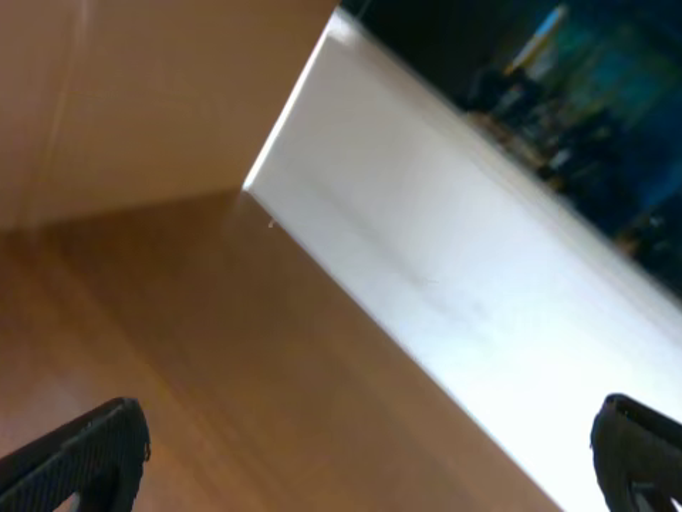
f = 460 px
measured distance the surface at x=370, y=100 to the surface at x=103, y=63: 42.1 centimetres
farther of the surface at x=370, y=100 and the surface at x=569, y=236: the surface at x=370, y=100
the surface at x=469, y=73 to the surface at x=569, y=236 dist: 191.3 centimetres
the surface at x=469, y=73 z distance from camera: 234.3 centimetres
